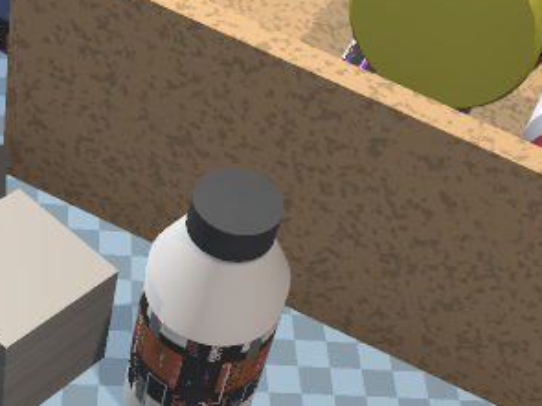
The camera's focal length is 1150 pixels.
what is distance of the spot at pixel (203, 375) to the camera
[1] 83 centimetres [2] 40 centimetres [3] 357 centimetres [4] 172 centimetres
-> 2
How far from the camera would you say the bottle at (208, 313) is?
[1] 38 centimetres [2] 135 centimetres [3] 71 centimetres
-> 1
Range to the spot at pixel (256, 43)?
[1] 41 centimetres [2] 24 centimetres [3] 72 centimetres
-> 1
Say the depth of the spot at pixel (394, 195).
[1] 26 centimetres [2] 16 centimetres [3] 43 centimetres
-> 3
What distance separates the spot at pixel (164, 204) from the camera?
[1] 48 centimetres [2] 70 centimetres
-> 1
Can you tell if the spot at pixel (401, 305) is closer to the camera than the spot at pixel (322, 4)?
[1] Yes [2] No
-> 1
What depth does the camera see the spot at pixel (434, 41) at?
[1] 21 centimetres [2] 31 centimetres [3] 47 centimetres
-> 3
